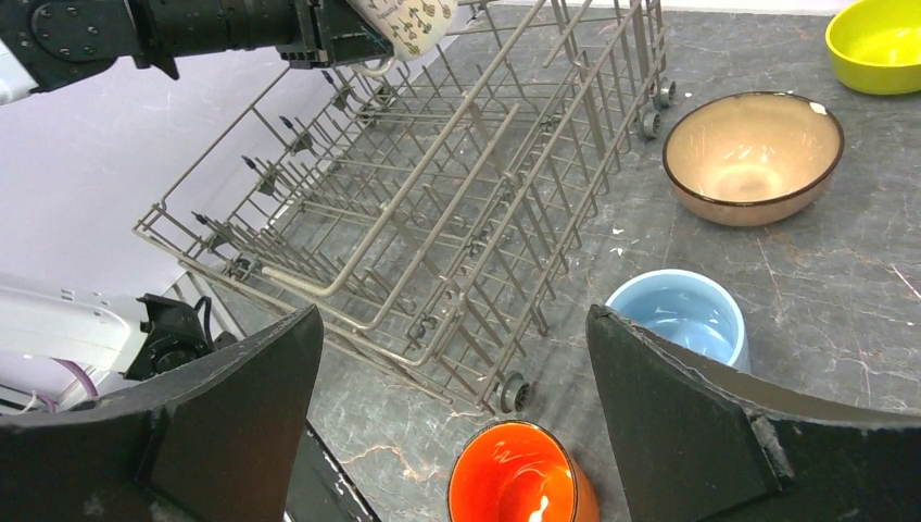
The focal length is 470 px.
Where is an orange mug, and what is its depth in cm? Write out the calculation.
Pixel: (519, 483)
Endpoints: (452, 471), (582, 471)
Size in the image = 582 − 452 = 130 px
Real size ≈ 8.6 cm
Depth = focal length × real size / size in the image = 470 × 8.6 / 130 = 31.1 cm
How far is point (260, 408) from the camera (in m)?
0.10
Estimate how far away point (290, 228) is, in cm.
71.9
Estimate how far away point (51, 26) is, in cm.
30.4
